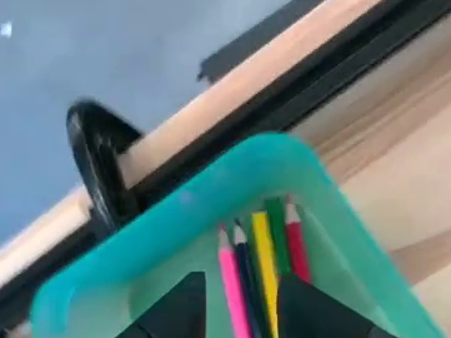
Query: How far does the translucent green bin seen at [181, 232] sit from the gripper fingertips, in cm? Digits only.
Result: 9.1
